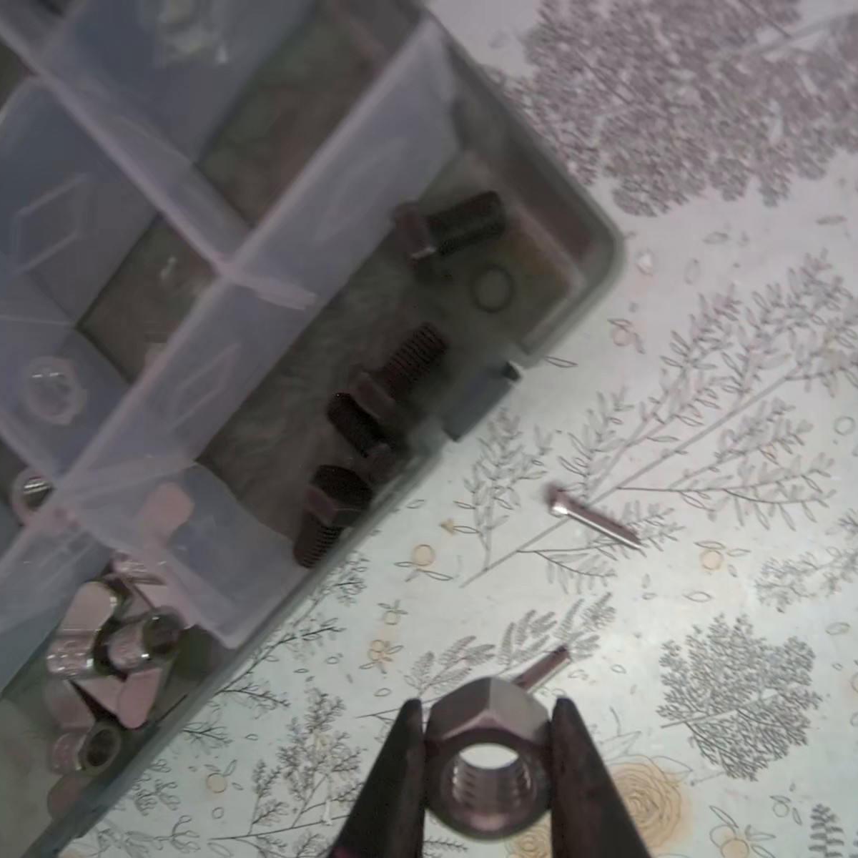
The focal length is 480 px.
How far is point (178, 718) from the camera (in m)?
0.188
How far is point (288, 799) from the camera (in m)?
0.201
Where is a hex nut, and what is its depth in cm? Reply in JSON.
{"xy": [489, 773], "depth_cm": 7.5}
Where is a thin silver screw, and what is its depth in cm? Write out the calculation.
Pixel: (593, 517)
Edge pixels: (543, 492), (639, 549)
Apparent size = √((639 - 543)² + (549 - 492)²) = 112 px
Actual size ≈ 3.9 cm
Depth = focal length · actual size / apparent size = 480 · 3.9 / 112 = 16.7 cm
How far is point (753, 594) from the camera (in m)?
0.174
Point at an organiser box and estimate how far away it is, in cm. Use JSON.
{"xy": [593, 252], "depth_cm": 16.1}
